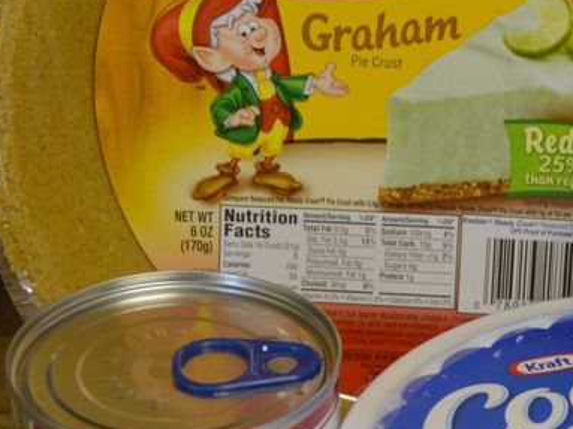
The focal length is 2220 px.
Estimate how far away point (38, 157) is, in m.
0.569
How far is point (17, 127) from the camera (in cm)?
56.2
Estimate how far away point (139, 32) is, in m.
0.563
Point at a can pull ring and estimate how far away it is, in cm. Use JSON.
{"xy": [258, 360], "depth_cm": 49.0}
